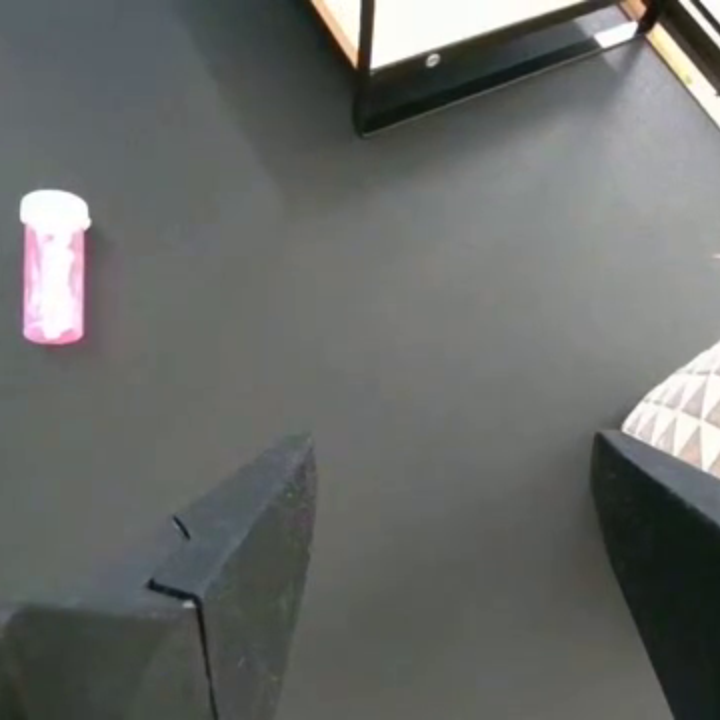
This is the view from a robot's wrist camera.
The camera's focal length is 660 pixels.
<question>Depth comparison between the pink bottle located at [55, 209] and the plant pot located at [713, 417]: which is farther? Answer in JSON.</question>
<answer>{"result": "pink bottle"}</answer>
<question>Measure longest side of the pink bottle located at [55, 209]. In cm, please. Round it. Answer in JSON.</question>
<answer>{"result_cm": 7}</answer>
<question>Estimate how far the pink bottle located at [55, 209] lies from the plant pot located at [713, 417] in the physical scene. In cm, please. Round it. Answer in JSON.</question>
<answer>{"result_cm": 27}</answer>
